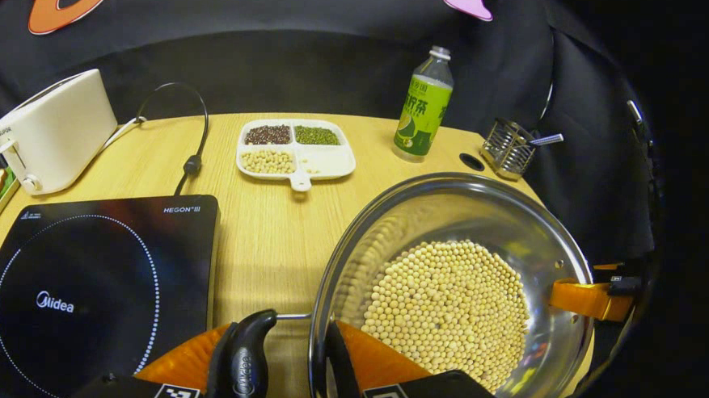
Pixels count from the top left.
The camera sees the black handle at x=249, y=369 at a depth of 8.4 centimeters.
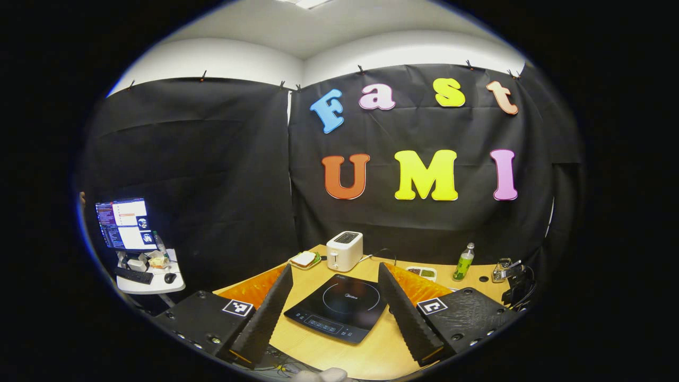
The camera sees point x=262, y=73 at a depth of 106.6 centimeters.
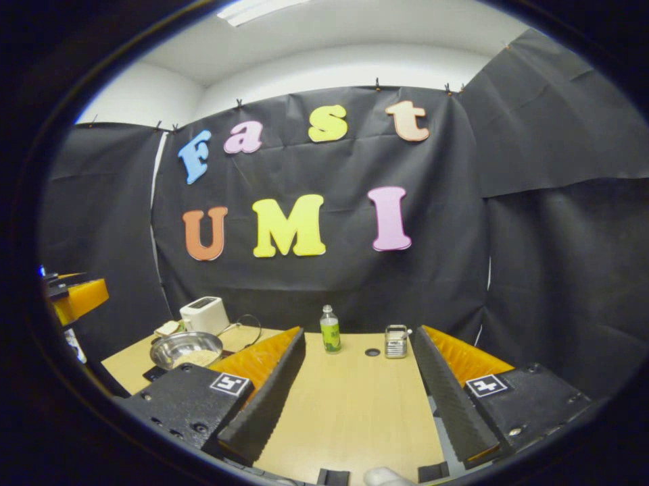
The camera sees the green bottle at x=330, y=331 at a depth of 67.1 centimeters.
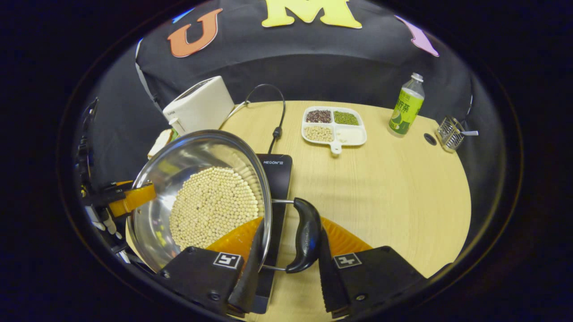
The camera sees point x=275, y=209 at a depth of 18.8 centimeters.
